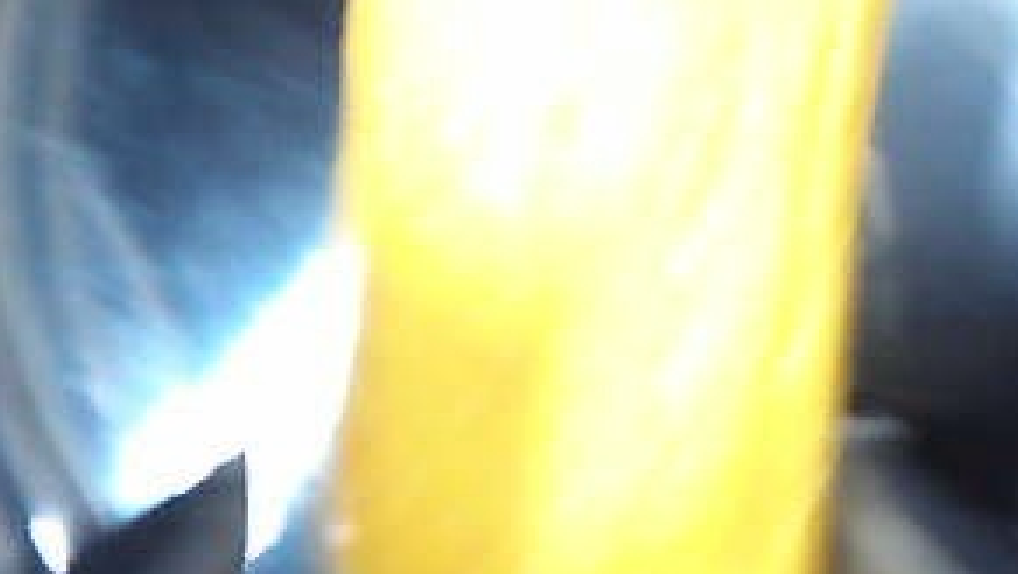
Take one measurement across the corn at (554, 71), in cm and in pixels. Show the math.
Actual size ≈ 3.8 cm
Endpoints: (344, 48), (872, 107)
Size in pixels = √((872 − 344)² + (107 − 48)²) = 531 px
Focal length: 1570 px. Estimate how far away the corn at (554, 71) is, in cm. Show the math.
Distance from the camera = focal length × actual size / size in pixels = 1570 × 3.8 / 531 = 11.2 cm
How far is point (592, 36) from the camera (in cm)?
10.8
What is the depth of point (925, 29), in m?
0.164
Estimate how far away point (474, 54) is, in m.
0.109
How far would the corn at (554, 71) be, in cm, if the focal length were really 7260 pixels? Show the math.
Distance from the camera = focal length × actual size / size in pixels = 7260 × 3.8 / 531 = 52.0 cm
